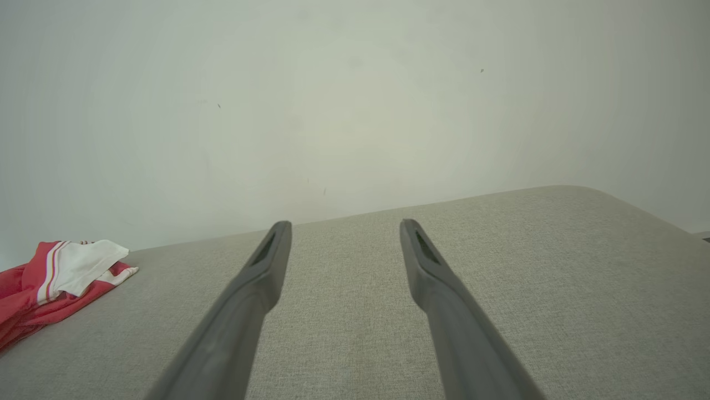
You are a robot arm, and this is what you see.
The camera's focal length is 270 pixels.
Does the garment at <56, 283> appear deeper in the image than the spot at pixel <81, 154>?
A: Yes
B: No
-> B
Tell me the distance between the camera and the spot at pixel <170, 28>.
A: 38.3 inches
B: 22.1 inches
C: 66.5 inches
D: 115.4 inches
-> B
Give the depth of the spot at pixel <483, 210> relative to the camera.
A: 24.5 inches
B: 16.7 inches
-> B
